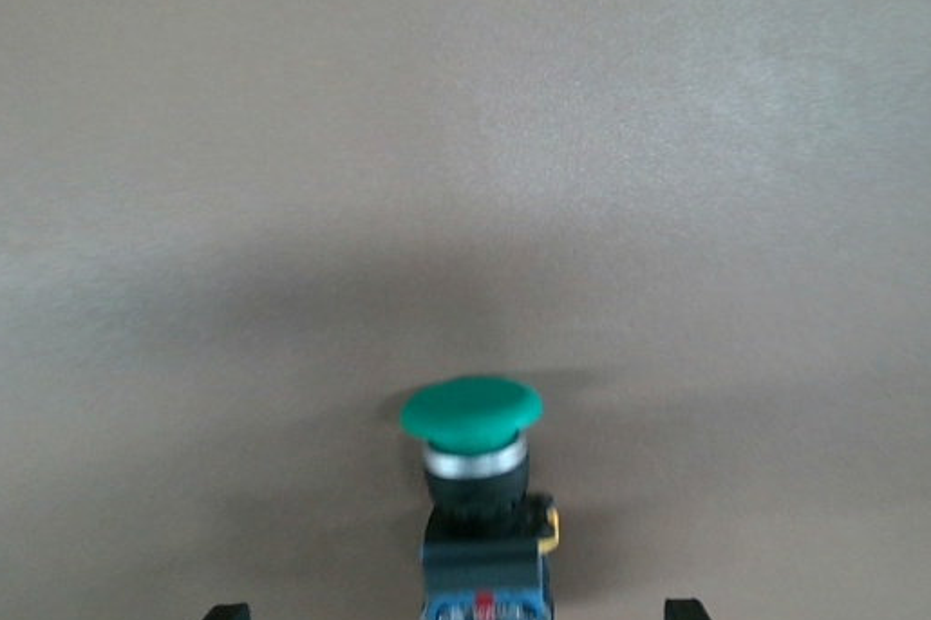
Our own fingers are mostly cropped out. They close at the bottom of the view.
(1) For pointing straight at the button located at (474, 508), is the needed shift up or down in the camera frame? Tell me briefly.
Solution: Looks like up.
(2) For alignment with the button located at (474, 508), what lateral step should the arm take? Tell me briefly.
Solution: I'd say 0.3 cm right.
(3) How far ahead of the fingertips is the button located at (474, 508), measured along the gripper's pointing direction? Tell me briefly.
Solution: Looks like 2.9 cm.
